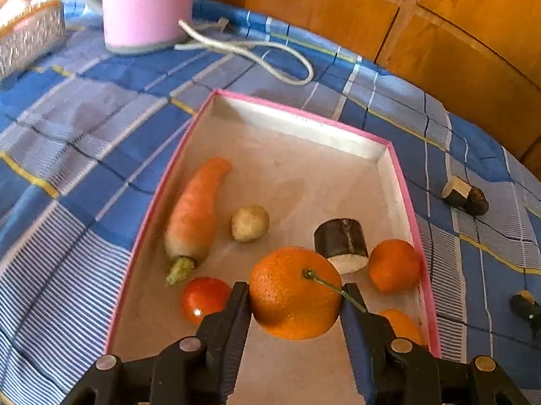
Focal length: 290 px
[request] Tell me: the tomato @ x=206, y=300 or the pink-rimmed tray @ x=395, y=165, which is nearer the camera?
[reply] tomato
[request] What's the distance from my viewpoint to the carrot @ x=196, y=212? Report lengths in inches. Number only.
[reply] 6.4
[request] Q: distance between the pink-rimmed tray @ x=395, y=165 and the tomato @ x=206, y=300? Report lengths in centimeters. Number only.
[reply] 20.9
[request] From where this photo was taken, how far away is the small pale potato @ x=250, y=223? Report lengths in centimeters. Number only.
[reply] 17.9
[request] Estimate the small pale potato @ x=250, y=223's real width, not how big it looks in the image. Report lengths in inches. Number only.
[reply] 1.0
